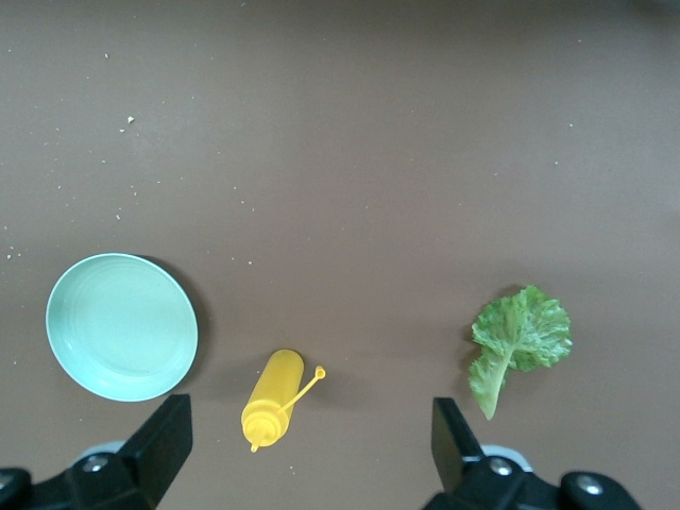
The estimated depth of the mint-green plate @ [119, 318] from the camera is 54.3 centimetres.
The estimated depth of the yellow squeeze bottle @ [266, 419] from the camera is 39.9 centimetres.
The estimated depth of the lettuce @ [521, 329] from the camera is 50.9 centimetres.
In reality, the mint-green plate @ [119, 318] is 19.8 centimetres wide.
